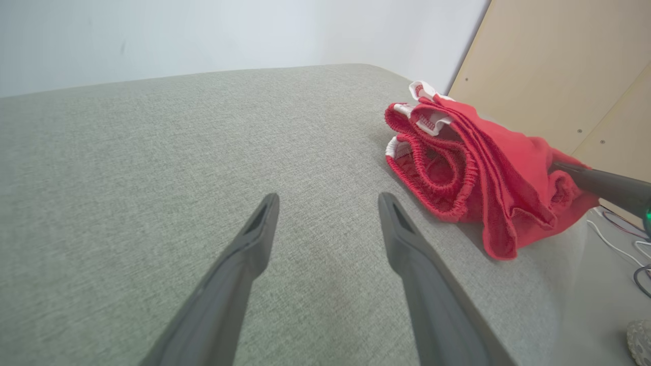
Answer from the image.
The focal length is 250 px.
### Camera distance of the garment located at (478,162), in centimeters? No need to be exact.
18cm.

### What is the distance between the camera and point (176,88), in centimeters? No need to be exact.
27cm.

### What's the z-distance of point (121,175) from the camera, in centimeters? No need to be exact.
16cm.

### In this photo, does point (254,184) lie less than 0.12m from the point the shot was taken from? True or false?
False.

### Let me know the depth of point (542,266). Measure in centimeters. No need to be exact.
20cm.

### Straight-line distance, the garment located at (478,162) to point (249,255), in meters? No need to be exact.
0.17m.

